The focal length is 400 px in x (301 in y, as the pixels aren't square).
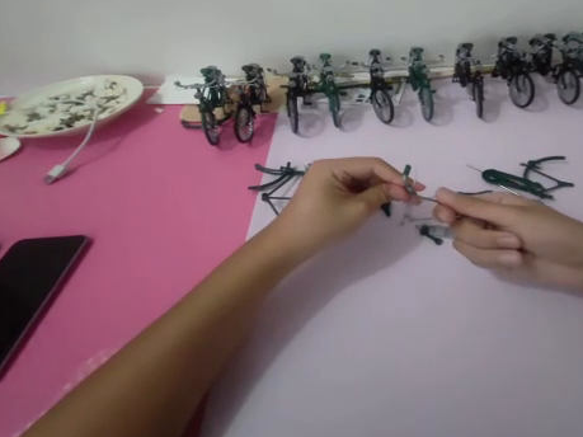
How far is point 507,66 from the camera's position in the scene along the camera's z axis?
506 millimetres

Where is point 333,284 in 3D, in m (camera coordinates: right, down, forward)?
(0.040, 0.074, 0.391)

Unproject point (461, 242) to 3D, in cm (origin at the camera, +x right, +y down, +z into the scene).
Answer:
(13.2, 2.7, 31.3)

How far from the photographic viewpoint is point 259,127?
1.887 feet

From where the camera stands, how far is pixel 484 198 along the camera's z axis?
0.311 meters

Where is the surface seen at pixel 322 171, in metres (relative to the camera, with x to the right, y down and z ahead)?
(0.025, -0.049, 0.323)

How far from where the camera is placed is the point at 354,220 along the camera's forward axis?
32.9 centimetres

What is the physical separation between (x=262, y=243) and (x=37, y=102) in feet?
1.916

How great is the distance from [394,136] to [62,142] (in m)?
0.494

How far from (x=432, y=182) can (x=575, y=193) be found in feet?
0.494

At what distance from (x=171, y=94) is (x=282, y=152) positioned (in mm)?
304

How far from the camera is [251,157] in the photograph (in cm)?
55.4

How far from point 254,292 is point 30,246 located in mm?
437

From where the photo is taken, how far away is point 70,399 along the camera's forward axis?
1.052 ft

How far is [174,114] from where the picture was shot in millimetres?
650

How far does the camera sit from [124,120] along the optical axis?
0.655 meters

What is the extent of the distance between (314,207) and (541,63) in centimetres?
50.2

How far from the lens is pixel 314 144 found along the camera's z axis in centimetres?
52.3
